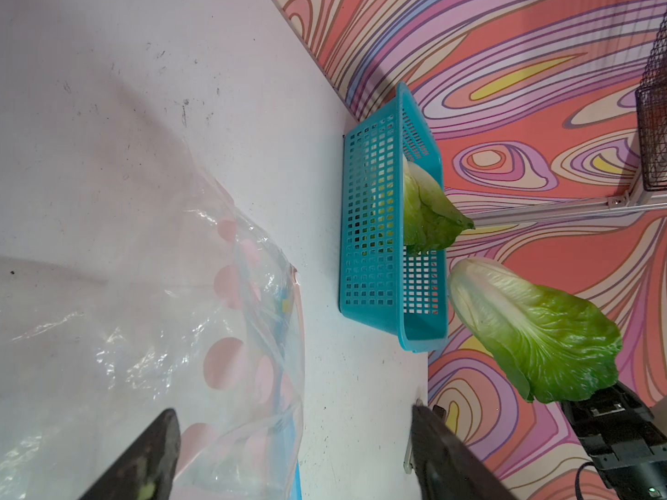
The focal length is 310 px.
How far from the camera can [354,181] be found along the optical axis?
1.586 ft

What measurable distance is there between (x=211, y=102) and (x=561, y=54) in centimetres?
51.3

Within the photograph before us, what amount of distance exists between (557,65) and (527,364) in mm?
420

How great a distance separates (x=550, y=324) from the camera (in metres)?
0.38

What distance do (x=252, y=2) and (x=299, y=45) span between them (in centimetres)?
9.1

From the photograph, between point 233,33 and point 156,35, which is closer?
point 156,35

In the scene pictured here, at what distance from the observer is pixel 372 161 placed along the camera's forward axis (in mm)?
465

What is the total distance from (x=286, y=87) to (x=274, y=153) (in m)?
0.09

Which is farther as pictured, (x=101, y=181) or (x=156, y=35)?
(x=156, y=35)

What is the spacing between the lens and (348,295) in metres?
0.45

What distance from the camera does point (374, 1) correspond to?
422 millimetres

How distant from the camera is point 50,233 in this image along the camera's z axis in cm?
16.4

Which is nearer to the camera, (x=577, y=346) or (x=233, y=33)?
(x=233, y=33)

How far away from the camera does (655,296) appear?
74.3 cm

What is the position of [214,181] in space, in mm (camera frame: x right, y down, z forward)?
(-113, -60, 278)

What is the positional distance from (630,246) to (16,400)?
1.06 m

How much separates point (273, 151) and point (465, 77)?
0.37 m

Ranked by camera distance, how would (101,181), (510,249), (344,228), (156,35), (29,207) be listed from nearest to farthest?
(29,207), (101,181), (156,35), (344,228), (510,249)

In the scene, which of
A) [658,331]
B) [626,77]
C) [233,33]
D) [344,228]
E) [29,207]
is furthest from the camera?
[658,331]

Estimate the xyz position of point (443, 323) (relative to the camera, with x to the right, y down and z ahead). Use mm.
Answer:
(193, 126, 591)

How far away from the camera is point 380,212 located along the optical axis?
0.44 meters

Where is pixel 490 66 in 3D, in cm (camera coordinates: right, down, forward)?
(23.8, -26.7, 51.8)

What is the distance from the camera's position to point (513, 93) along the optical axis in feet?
1.86
